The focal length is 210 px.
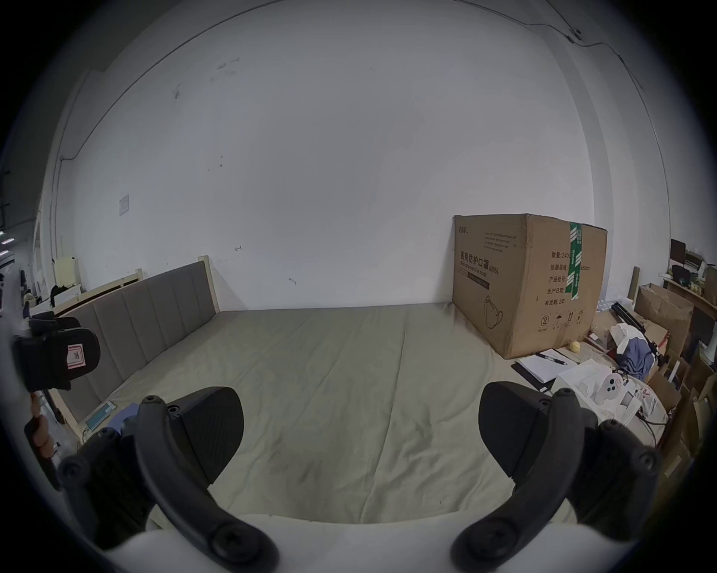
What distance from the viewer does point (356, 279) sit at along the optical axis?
3.814 feet

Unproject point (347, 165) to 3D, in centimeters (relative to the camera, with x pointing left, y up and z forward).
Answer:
(5.9, 63.3, 99.1)

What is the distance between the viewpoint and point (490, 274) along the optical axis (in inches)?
28.57

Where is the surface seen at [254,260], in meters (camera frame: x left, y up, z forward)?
(0.610, 0.154, 1.150)

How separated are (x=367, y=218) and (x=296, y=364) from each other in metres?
0.782

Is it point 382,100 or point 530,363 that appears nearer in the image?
point 530,363

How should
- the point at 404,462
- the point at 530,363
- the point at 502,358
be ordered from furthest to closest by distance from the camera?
the point at 502,358 > the point at 530,363 > the point at 404,462

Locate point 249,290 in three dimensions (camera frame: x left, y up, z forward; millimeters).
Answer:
(673, -23, 1203)

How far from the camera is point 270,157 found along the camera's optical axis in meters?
0.978

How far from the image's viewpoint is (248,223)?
108.7 centimetres

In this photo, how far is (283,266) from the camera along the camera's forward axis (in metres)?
1.154

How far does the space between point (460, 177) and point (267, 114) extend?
1161 millimetres

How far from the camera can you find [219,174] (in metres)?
0.999

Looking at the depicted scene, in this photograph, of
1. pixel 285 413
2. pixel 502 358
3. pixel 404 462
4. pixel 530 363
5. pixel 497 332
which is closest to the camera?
pixel 404 462

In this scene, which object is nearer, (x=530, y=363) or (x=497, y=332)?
(x=530, y=363)

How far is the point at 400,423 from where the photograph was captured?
0.429 m

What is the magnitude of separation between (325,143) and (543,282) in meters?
1.166

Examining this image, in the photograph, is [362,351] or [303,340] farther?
[303,340]

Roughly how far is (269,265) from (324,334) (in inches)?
22.18

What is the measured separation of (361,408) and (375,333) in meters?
0.406

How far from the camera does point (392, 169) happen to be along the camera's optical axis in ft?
3.252

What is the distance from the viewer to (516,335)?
0.573 m

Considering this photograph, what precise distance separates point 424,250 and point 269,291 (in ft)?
3.020
